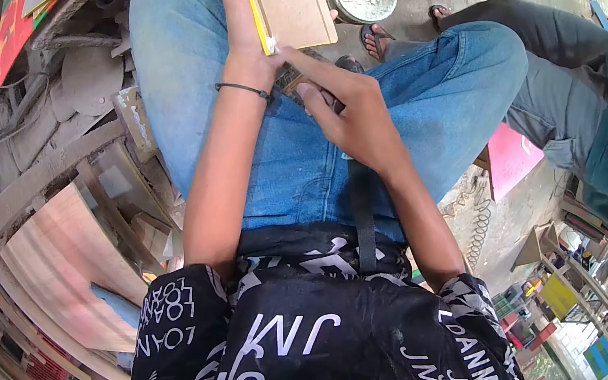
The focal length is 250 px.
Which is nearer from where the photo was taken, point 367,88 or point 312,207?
point 367,88

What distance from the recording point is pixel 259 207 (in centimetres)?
30.9

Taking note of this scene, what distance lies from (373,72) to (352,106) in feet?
0.97

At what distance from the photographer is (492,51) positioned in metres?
0.20

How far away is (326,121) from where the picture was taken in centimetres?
21.3

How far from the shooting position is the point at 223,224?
0.26 meters

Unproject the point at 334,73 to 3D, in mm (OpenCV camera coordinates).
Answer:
(24, -96, 188)

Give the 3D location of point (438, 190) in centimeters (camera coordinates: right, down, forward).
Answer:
(18.3, 0.1, 30.4)

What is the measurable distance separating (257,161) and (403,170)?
162mm

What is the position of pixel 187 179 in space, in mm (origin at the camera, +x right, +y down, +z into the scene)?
(-139, -12, 272)

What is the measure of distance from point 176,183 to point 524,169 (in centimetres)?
84.2

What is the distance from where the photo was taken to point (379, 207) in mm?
304

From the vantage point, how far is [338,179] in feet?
0.98

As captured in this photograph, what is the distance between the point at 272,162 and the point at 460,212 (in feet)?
4.34

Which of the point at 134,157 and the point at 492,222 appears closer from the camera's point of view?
the point at 134,157

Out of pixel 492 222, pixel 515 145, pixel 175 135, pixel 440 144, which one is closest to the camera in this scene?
pixel 175 135

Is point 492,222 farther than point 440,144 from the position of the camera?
Yes

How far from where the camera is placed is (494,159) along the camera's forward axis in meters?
0.48

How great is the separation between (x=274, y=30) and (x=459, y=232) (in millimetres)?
1553

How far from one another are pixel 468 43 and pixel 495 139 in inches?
13.72

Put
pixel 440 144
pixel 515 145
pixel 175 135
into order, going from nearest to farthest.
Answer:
pixel 175 135 → pixel 440 144 → pixel 515 145

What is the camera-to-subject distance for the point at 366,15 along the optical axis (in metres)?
0.42

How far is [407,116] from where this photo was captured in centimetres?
27.9
